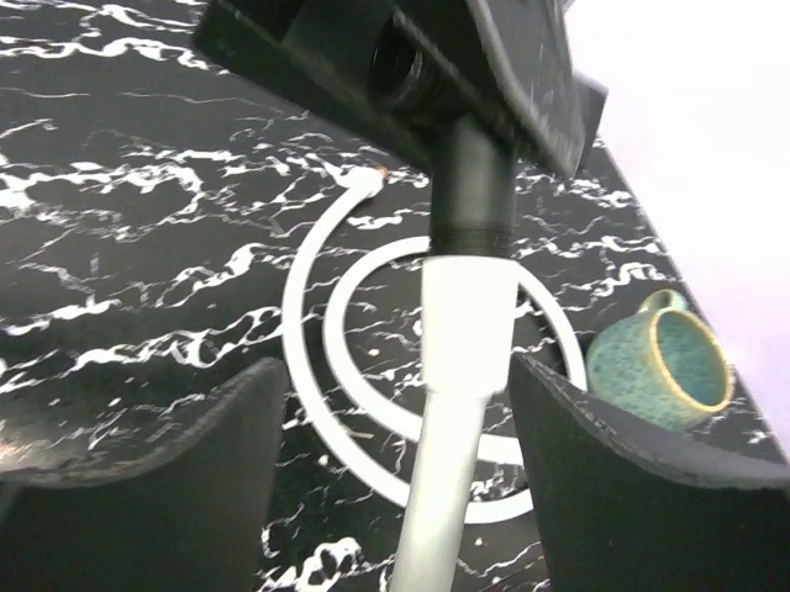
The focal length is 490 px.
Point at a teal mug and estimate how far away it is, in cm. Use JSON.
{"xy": [657, 364], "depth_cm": 37.9}
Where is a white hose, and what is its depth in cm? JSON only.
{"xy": [363, 184], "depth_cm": 42.9}
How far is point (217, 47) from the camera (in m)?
0.109
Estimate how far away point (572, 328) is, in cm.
47.9
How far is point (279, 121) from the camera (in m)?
0.442
